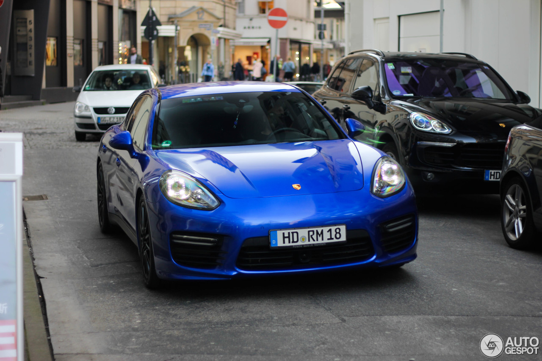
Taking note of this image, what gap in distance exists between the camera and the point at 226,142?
584cm

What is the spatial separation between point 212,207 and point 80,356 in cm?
128

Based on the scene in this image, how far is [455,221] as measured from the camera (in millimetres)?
7664

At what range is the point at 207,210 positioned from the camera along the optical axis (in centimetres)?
482

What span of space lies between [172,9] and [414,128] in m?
58.1

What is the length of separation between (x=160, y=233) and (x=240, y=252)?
528 mm

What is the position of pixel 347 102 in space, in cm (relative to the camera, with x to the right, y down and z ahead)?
(95, -98, 979)

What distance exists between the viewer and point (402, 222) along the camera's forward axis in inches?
202

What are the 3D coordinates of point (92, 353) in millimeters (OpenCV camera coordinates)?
(-919, 892, 4031)

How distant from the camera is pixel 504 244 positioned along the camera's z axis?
259 inches

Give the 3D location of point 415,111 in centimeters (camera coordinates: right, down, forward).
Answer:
(149, -71, 806)

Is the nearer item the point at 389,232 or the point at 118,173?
the point at 389,232

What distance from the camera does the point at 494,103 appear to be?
27.6ft

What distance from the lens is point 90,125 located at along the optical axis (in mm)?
16344

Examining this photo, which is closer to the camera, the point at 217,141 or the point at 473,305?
the point at 473,305

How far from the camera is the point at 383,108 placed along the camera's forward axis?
342 inches

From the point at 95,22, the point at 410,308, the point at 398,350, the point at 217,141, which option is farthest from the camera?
the point at 95,22

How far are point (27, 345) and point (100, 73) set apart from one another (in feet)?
47.0

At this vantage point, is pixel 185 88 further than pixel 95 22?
No

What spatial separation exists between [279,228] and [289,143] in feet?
4.04

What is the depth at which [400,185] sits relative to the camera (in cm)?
524

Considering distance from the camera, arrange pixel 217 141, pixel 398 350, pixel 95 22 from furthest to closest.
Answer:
1. pixel 95 22
2. pixel 217 141
3. pixel 398 350

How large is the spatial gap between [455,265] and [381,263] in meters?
0.97
